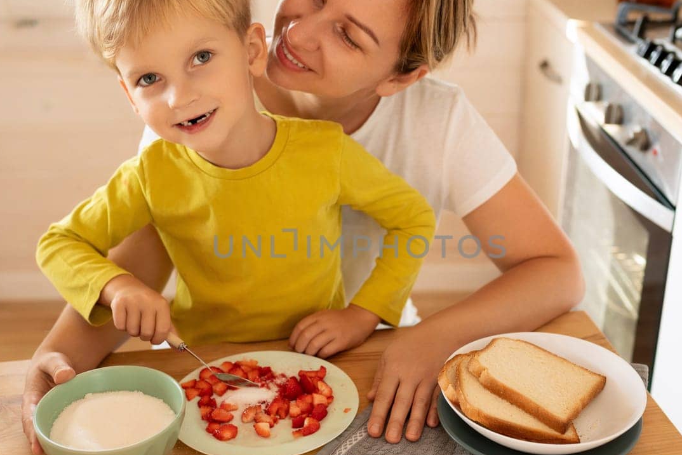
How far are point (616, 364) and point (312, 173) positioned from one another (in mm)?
475

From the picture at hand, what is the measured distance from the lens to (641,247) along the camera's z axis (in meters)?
1.82

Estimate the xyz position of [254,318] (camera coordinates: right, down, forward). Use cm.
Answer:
(-12, 13, 128)

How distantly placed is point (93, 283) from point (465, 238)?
2022mm

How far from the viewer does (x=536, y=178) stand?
2.68m

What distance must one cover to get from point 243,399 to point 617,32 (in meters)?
1.50

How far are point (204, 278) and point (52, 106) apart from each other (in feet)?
5.69

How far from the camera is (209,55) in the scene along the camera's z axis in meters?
1.13

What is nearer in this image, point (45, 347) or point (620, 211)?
point (45, 347)

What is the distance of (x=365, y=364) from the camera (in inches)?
43.6

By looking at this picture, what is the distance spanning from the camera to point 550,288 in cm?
124

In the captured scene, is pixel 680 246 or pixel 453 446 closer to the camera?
pixel 453 446

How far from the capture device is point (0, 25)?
8.89 feet

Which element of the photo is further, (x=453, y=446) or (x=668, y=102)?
(x=668, y=102)

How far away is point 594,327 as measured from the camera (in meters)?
1.17

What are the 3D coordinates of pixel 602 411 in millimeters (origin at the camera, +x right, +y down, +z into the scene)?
(288, 202, 964)

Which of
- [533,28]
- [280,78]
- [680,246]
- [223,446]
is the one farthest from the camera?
[533,28]

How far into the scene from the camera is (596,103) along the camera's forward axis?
2.09 meters

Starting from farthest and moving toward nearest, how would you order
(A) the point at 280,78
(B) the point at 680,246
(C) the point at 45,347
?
(B) the point at 680,246 > (A) the point at 280,78 > (C) the point at 45,347

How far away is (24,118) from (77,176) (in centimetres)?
24

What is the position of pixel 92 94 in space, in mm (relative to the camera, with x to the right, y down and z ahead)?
(-774, -414, 2777)

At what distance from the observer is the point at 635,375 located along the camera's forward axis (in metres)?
0.99

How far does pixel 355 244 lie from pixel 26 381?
0.71 meters
